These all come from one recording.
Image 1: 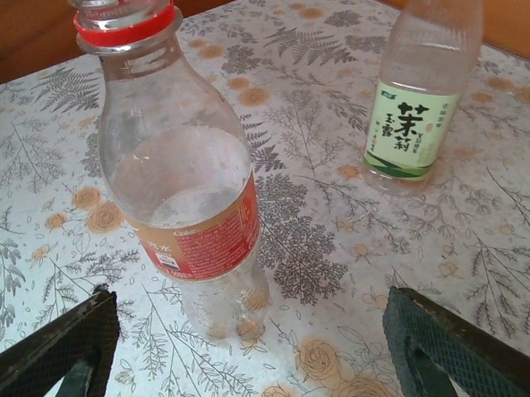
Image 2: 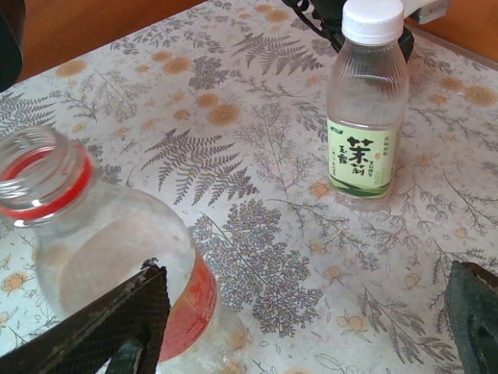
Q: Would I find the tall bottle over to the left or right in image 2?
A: right
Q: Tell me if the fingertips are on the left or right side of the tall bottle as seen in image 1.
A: right
